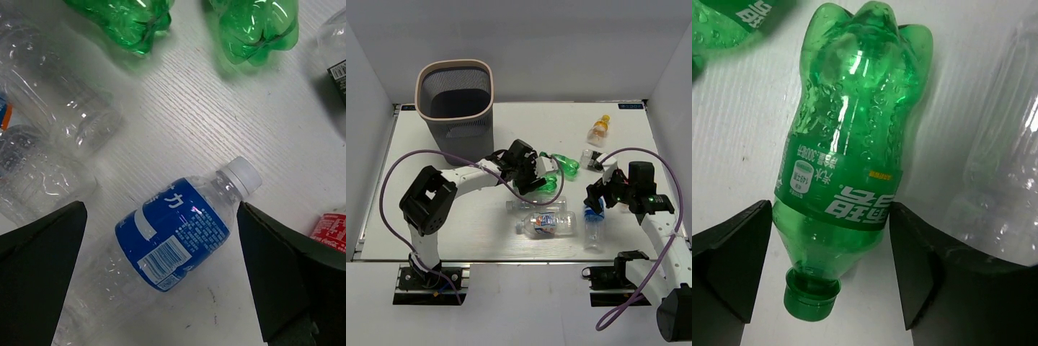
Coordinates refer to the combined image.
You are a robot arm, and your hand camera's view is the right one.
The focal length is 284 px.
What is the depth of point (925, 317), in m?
0.085
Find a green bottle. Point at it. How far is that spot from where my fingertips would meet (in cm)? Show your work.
Where the fingertips would meet: at (829, 207), depth ≈ 14.9 cm
Green bottle: at (849, 144), depth ≈ 12.2 cm
Ahead = object depth - fingertip depth = 12.2 - 14.9 = -2.7 cm
Right of the fingertips ≈ 0.9 cm
Down from the fingertips ≈ -3.0 cm
Total distance = √(ahead² + right² + down²) = √((-2.7)² + 0.9² + (-3.0)²) = 4.1 cm
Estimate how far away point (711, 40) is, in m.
0.162
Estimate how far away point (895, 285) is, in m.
0.190
